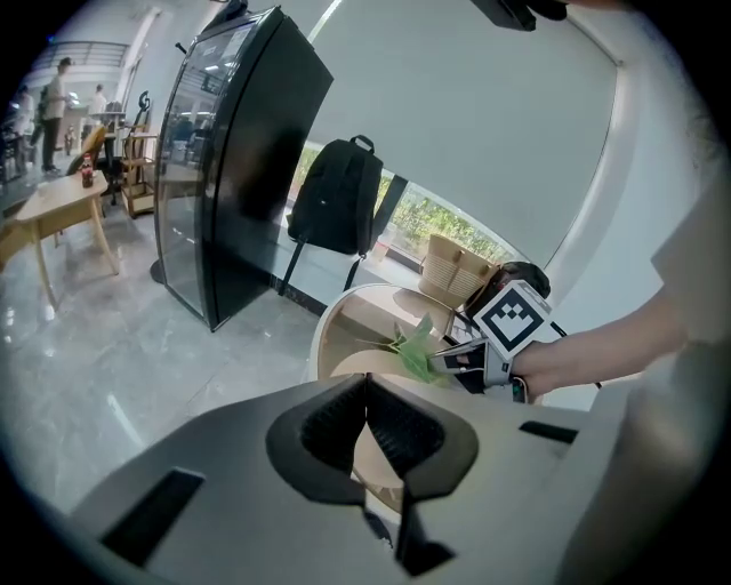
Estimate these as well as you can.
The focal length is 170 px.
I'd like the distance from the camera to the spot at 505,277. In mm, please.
Around 677 millimetres.
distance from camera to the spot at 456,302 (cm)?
Around 78.1 centimetres.
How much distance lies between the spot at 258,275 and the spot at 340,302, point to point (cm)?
Around 64.5 centimetres.
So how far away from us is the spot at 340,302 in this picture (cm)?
Around 38.0 centimetres.
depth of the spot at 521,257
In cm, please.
Around 80.0 centimetres.
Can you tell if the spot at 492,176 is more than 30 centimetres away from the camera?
Yes.
